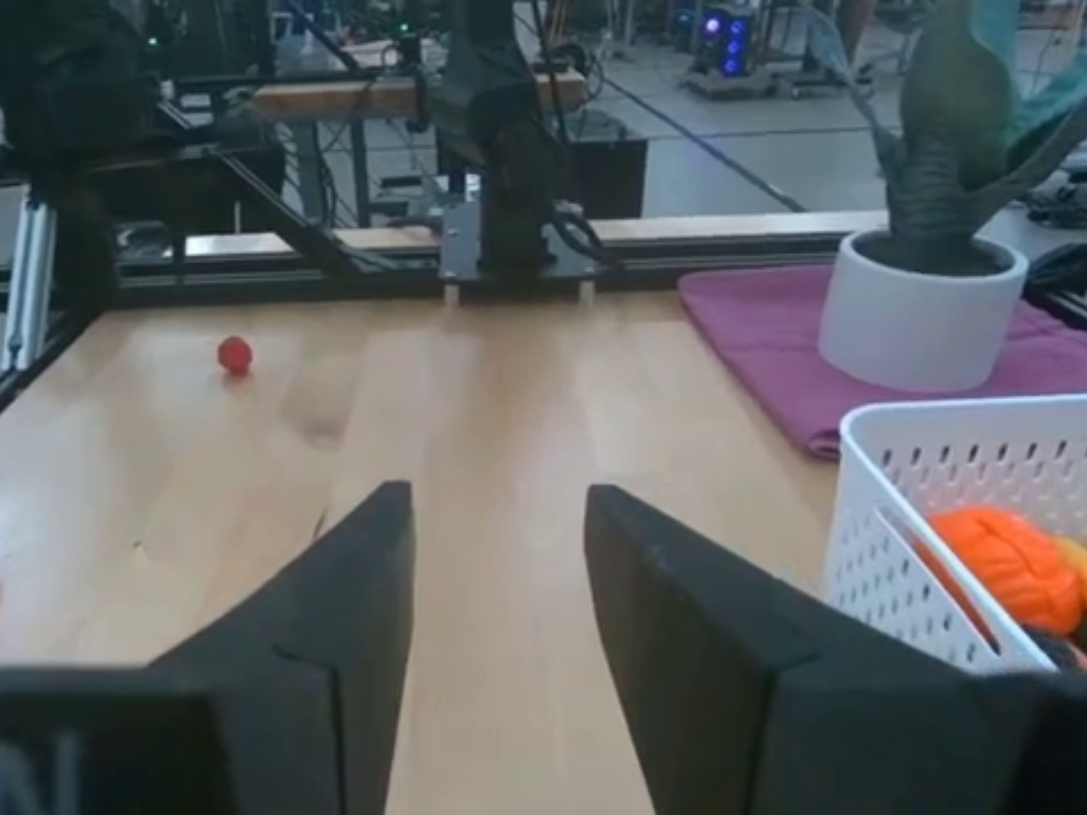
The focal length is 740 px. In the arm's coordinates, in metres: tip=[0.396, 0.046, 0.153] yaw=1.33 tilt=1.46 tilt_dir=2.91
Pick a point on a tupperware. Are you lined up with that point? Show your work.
Tupperware: at (983, 490)
Spot straight below the gripper: below the picture
Error right in the picture ~ 0.199 m
Error up in the picture ~ 0.153 m
Picture right, in the arm's axes = (cos(yaw), sin(yaw)) = (cos(1.33), sin(1.33)) = (0.238, 0.971)
Picture up, in the arm's axes = (-sin(yaw), cos(yaw)) = (-0.971, 0.238)
Move = error right * picture right + error up * picture up = 0.199 * (0.238, 0.971) + 0.153 * (-0.971, 0.238) = (-0.101, 0.230) m
Target = tip + move = (0.396, 0.046) + (-0.101, 0.230) = (0.295, 0.276) m
Distance to move = sqrt((-0.101)**2 + 0.230**2) = 0.251 m
Lined up (within 0.02 m)? 0.251 >= 0.02, so no
